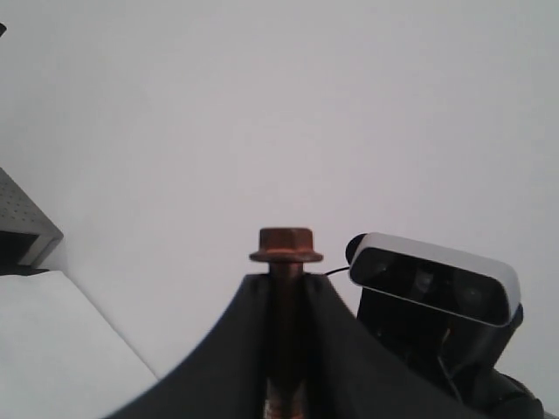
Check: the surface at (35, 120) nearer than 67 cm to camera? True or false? False.
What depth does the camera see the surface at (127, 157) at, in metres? Approximately 0.881 m.
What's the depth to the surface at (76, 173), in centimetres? Its depth is about 90.1 cm.
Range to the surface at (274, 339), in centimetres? I'd estimate 10.6 cm.
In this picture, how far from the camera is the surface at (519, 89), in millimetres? It's about 723 mm away.
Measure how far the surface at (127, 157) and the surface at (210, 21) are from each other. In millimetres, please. 325 mm or so.
